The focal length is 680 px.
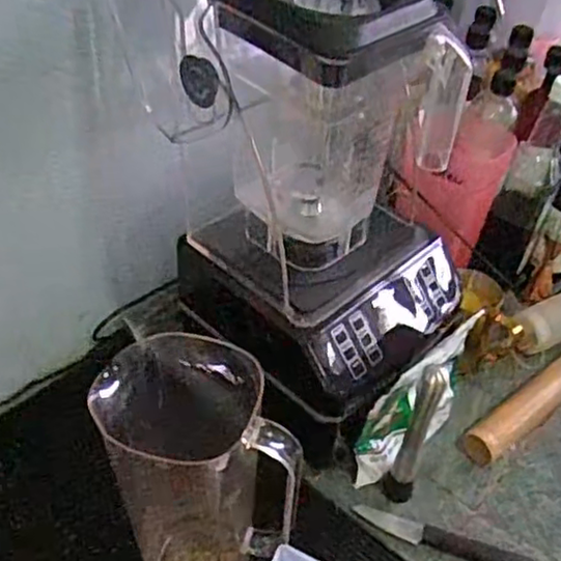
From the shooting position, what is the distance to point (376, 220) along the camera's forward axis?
713mm

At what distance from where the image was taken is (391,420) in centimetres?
69.6

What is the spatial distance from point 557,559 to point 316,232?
16.57 inches

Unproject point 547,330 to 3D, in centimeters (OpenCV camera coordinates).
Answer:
(34.1, 6.3, 84.6)

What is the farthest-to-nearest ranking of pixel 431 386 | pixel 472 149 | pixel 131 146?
pixel 472 149 → pixel 131 146 → pixel 431 386

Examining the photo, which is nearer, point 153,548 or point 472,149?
point 153,548

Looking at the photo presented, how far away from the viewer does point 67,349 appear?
2.642 feet

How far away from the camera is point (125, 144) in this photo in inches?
28.02

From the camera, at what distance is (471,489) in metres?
0.727

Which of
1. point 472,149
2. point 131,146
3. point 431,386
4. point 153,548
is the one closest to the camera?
point 431,386

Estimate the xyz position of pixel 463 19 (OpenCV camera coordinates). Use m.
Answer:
(0.295, -0.421, 1.101)

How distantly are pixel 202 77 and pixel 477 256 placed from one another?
0.540 m

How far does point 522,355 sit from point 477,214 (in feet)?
0.631

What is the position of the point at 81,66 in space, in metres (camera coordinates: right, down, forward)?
(-0.179, -0.192, 0.636)

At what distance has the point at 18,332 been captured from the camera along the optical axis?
74.5 centimetres

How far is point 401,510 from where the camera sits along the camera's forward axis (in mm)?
700

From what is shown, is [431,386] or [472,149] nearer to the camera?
[431,386]

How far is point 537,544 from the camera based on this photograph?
2.250 ft

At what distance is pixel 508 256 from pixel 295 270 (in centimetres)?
40.6

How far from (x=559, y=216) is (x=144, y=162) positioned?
539 millimetres

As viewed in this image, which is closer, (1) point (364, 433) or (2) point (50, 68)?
(2) point (50, 68)

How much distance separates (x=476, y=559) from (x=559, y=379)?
26.7 cm

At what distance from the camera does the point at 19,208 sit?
2.190ft
